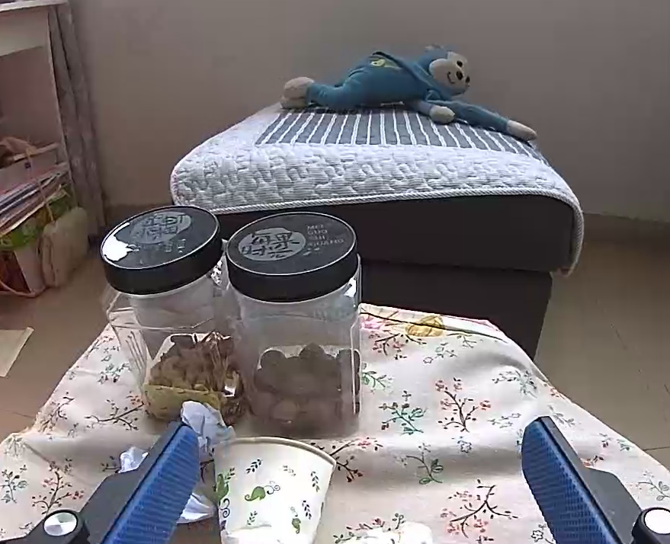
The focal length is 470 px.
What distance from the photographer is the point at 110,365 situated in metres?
0.442

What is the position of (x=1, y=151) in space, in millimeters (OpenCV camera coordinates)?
(-817, -309, 917)

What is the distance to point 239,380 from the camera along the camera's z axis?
1.232 ft

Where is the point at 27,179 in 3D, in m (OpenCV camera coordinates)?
(-0.769, -0.242, 0.979)

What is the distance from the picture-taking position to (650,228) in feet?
3.852

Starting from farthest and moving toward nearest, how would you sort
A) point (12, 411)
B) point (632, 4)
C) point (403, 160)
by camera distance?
point (632, 4) > point (12, 411) > point (403, 160)

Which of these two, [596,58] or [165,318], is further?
[596,58]

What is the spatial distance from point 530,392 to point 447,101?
571 mm

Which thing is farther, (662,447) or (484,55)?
(484,55)

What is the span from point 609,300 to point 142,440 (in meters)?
1.018

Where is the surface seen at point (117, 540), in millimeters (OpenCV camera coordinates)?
(-41, 48, 69)

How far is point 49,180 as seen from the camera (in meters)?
1.050

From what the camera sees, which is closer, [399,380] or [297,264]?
[297,264]

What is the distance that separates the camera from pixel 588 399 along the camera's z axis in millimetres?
715

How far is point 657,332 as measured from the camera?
0.855 metres

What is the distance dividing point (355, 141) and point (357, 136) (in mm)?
31

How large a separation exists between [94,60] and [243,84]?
1.491 feet

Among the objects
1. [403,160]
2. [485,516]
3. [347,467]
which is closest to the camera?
[485,516]

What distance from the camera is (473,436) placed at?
1.131 ft

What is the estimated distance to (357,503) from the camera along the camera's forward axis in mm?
312

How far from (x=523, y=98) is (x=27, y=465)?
121.9 cm

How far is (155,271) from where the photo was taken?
29.4 cm

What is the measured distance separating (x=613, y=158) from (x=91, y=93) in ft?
4.829
